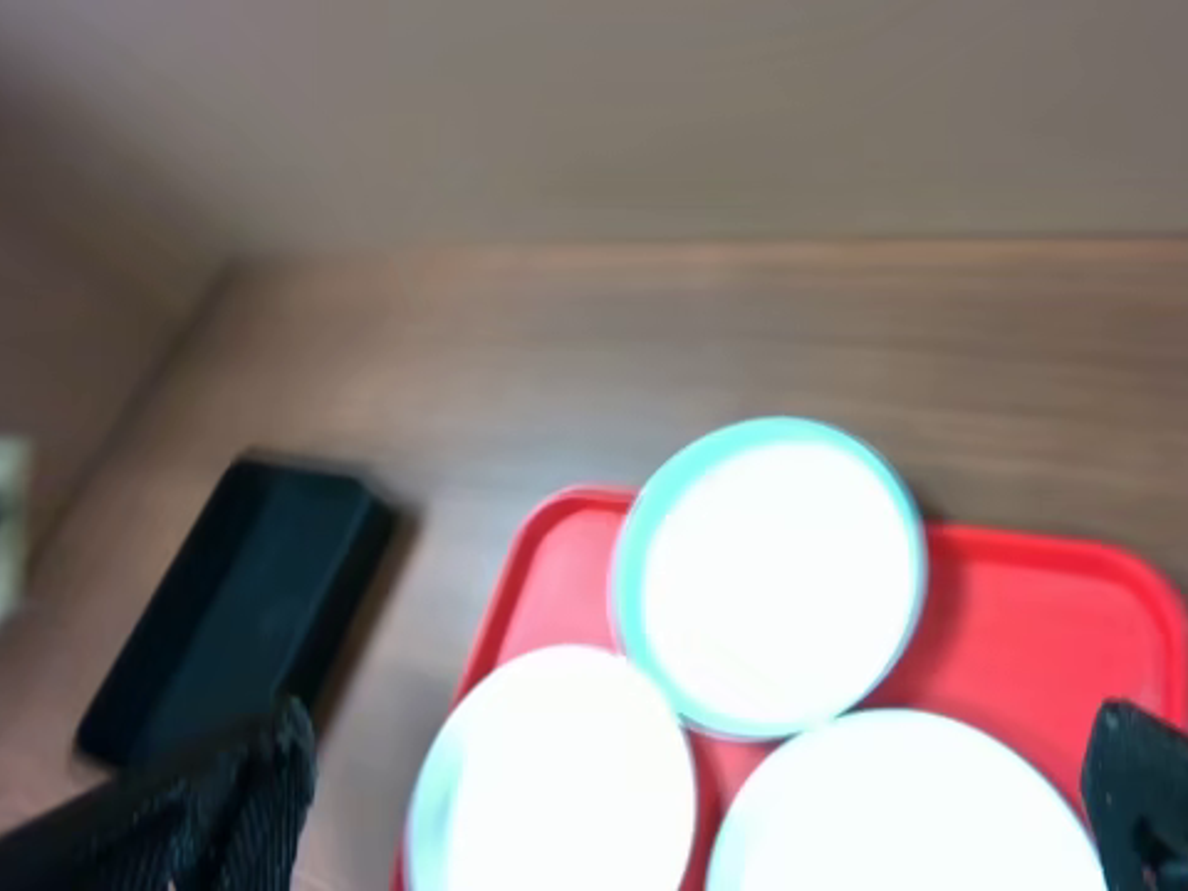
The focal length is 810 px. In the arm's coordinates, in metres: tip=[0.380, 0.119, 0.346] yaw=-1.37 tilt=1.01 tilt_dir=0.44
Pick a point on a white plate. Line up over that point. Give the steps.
White plate: at (553, 790)
Going straight down, the gripper lands at: (960, 878)
Error right in the image ≈ -0.226 m
Error up in the image ≈ 0.047 m
Image right, in the arm's axes = (cos(yaw), sin(yaw)) = (cos(-1.37), sin(-1.37)) = (0.199, -0.980)
Image up, in the arm's axes = (-sin(yaw), cos(yaw)) = (0.980, 0.199)
Move = error right * image right + error up * image up = -0.226 * (0.199, -0.980) + 0.047 * (0.980, 0.199) = (0.001, 0.231) m
Goal = tip + move = (0.380, 0.119) + (0.001, 0.231) = (0.381, 0.350) m
Distance to move = sqrt(0.001^2 + 0.231^2) = 0.231 m
Lined up before moving (within 0.02 m)? 0.231 >= 0.02, so no
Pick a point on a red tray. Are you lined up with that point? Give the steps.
Red tray: at (1055, 632)
Going straight down, the gripper lands at: (960, 878)
Error right in the image ≈ 0.065 m
Error up in the image ≈ 0.113 m
Image right, in the arm's axes = (cos(yaw), sin(yaw)) = (cos(-1.37), sin(-1.37)) = (0.199, -0.980)
Image up, in the arm's axes = (-sin(yaw), cos(yaw)) = (0.980, 0.199)
Move = error right * image right + error up * image up = 0.065 * (0.199, -0.980) + 0.113 * (0.980, 0.199) = (0.124, -0.041) m
Goal = tip + move = (0.380, 0.119) + (0.124, -0.041) = (0.504, 0.078) m
Distance to move = sqrt(0.124^2 + (-0.041)^2) = 0.131 m
Lined up (within 0.02 m)? 0.131 >= 0.02, so no
